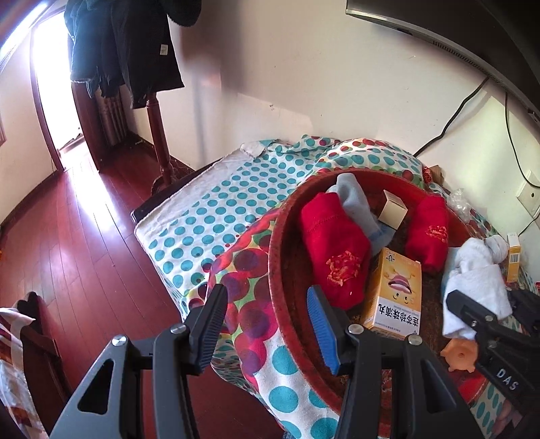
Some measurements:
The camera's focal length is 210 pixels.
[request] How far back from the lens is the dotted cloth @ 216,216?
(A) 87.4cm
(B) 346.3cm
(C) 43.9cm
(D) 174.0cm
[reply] C
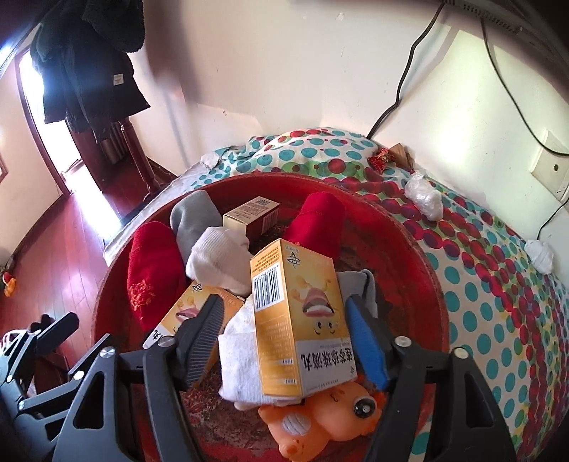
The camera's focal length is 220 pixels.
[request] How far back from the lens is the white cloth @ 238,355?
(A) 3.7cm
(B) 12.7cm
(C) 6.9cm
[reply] B
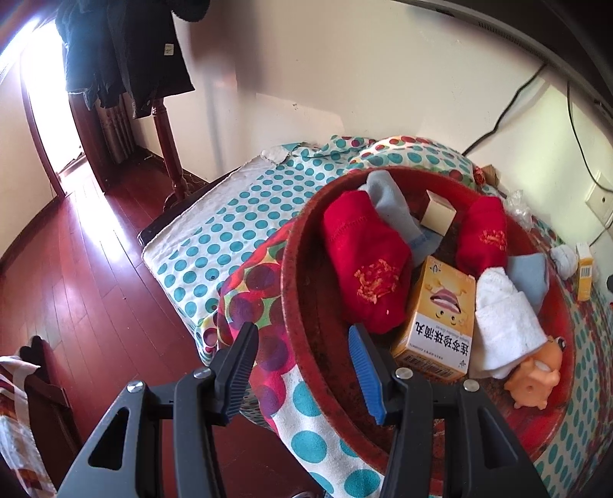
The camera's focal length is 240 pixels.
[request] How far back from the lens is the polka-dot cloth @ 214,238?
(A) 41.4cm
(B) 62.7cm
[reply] A
